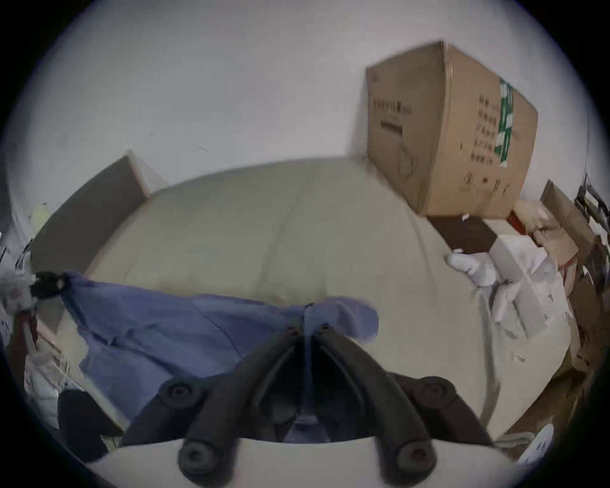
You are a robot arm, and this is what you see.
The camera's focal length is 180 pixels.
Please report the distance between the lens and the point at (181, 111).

0.674 m

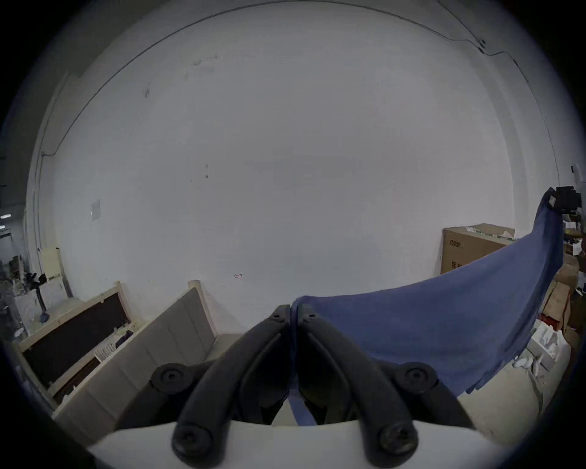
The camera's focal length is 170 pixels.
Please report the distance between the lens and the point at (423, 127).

0.722 m

